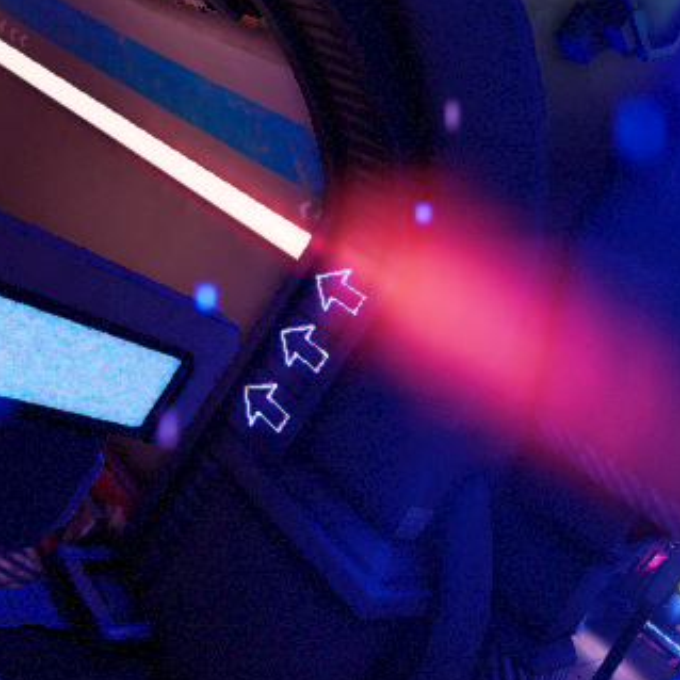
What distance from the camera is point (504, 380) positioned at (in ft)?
41.1

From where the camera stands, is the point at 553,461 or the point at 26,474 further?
the point at 553,461

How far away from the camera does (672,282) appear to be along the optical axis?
1061 centimetres

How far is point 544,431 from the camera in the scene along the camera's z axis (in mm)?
14248

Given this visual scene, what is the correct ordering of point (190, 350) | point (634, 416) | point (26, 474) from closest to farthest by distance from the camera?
point (26, 474)
point (190, 350)
point (634, 416)

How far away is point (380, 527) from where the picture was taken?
12.5 meters

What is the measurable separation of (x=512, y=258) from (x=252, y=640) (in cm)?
806

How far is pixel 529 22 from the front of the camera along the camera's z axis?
8.09 m

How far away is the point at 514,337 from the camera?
12.0m

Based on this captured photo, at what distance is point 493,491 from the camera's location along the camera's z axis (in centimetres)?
1471

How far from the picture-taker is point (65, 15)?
19240 mm

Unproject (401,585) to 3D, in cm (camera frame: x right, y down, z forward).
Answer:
(106, 411, 1244)

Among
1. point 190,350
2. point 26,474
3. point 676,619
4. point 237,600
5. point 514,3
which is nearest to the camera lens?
point 26,474

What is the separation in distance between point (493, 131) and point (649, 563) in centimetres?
3919

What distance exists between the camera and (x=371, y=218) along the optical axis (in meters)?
13.9

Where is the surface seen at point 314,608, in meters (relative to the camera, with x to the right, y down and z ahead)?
(-0.44, 4.44, 12.29)

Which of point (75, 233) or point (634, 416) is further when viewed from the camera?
point (75, 233)

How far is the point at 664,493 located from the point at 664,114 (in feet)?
21.7

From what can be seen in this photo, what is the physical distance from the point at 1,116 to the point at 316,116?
45.1ft

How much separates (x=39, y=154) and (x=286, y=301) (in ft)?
36.9

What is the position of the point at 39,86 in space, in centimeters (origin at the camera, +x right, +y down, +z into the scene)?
(-989, -840, 2136)

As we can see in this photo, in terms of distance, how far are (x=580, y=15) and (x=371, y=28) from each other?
9.88 feet

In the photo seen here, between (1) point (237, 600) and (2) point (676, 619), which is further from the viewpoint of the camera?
(2) point (676, 619)
